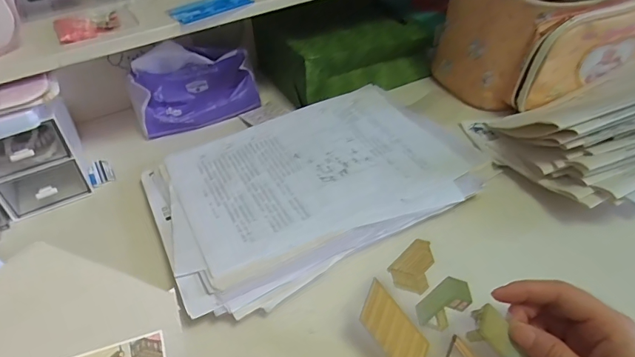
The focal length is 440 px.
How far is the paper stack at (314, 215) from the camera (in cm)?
46.0
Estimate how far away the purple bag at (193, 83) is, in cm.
56.8
